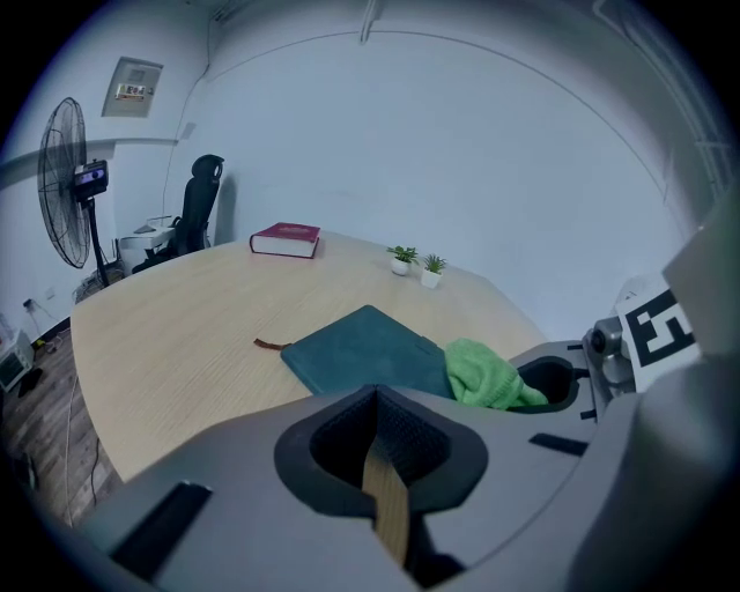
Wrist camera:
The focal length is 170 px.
### For this photo, is pixel column 253, row 386 or pixel column 288, row 212 closer to the camera?
Pixel column 253, row 386

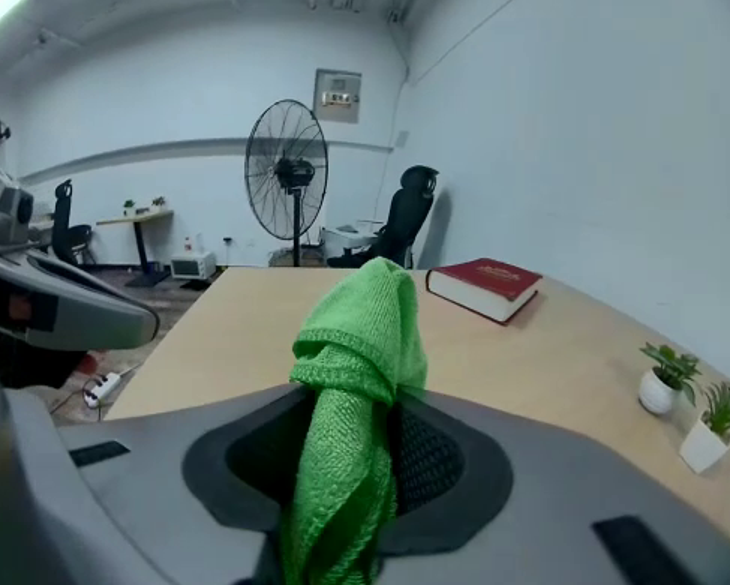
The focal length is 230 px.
### For this photo, is pixel column 201, row 203 or pixel column 447, row 221 closer to the camera?
Pixel column 447, row 221

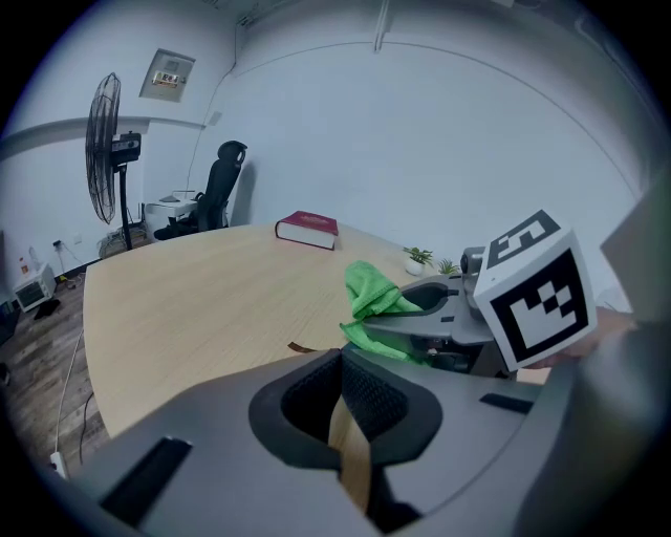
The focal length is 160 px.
### For this photo, is pixel column 271, row 369 or pixel column 466, row 150 closer to the camera?
Pixel column 271, row 369

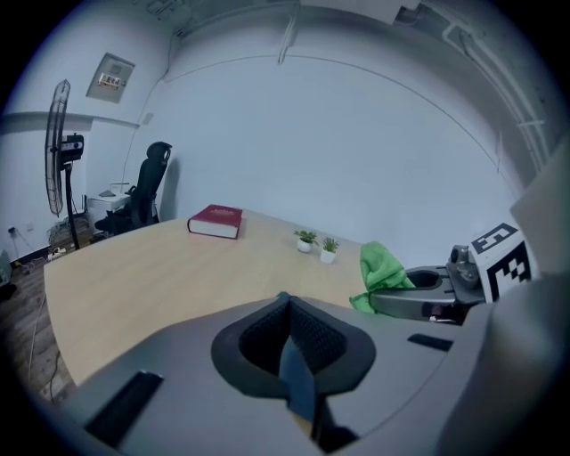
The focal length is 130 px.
### For this photo, is pixel column 375, row 143 or pixel column 287, row 238 closer to the camera?
Pixel column 287, row 238

